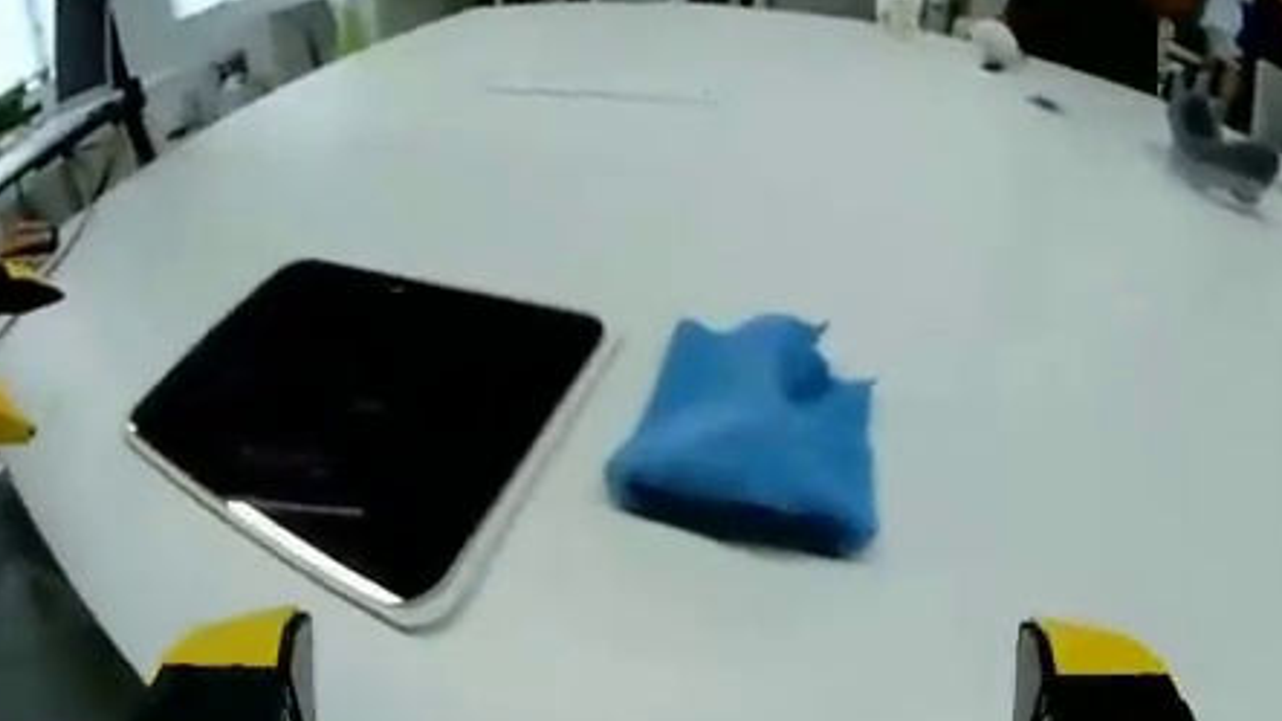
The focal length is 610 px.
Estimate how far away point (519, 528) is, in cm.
20.2
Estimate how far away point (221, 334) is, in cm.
29.1
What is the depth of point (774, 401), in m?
0.213
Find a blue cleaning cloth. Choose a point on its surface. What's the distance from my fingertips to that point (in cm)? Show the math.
Where the fingertips would meet: pixel (686, 599), depth ≈ 12.8 cm
Blue cleaning cloth: pixel (748, 447), depth ≈ 19.7 cm
Forward = object depth − fingertip depth = 19.7 − 12.8 = 6.9 cm
Right of the fingertips ≈ 2.6 cm
Down from the fingertips ≈ -2.3 cm
Total distance = √(forward² + right² + down²) = √(6.9² + 2.6² + (-2.3)²) = 7.7 cm
